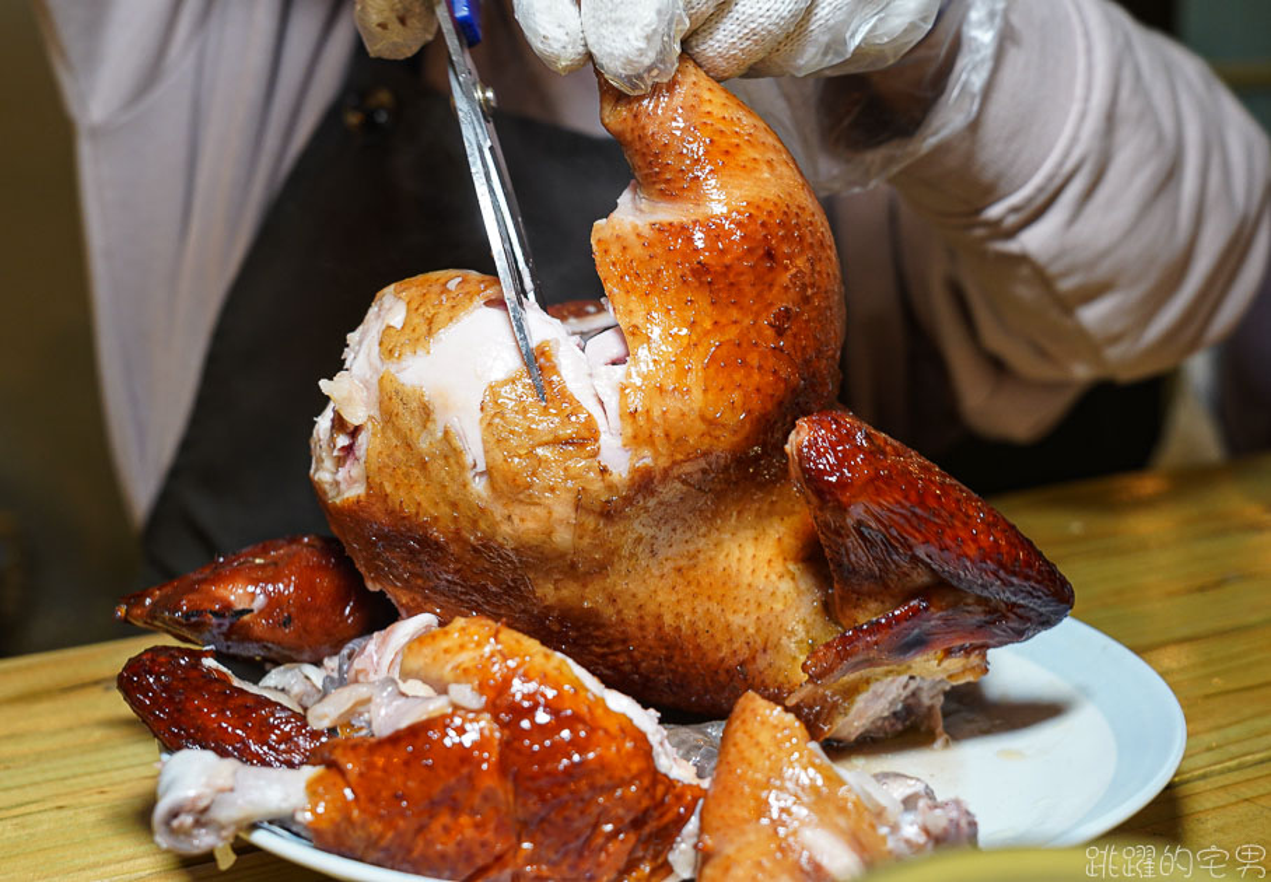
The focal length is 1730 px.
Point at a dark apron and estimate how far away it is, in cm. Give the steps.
Position in the image: (380, 241)
Endpoints: (219, 318), (1149, 395)
Apparent size = √((1149 − 219)² + (395 − 318)²) = 933 px
Physical size ≈ 36.0 cm
Depth = focal length × physical size ÷ apparent size = 1730 × 36.0 ÷ 933 = 66.8 cm
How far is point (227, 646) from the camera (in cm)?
47.3
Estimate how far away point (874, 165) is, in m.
0.559
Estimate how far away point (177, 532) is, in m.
0.720
